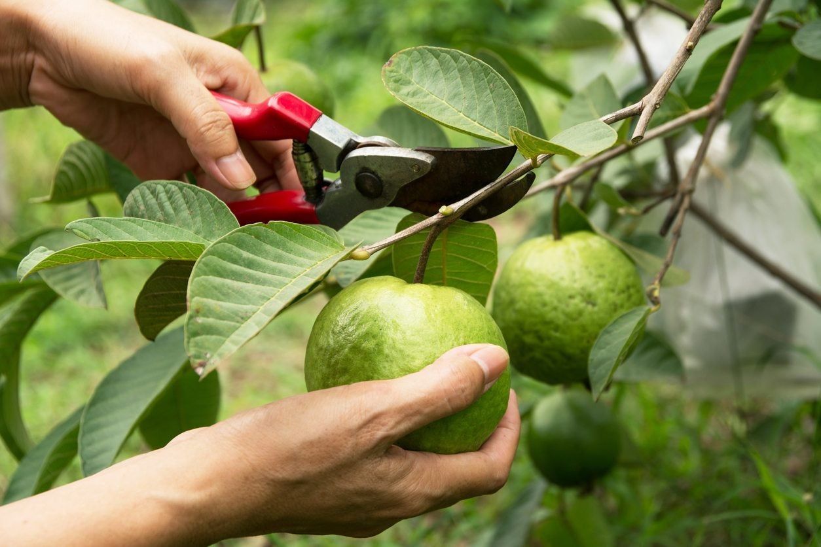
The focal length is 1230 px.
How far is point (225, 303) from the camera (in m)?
0.498
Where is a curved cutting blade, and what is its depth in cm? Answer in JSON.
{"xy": [461, 182], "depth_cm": 60.6}
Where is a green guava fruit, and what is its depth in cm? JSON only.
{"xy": [404, 349], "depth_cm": 55.5}
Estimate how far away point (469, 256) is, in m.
0.628
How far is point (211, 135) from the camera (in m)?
0.655
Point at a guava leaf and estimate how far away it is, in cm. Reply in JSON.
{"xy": [117, 243], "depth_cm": 52.4}
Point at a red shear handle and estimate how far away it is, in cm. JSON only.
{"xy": [271, 117], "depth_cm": 64.6}
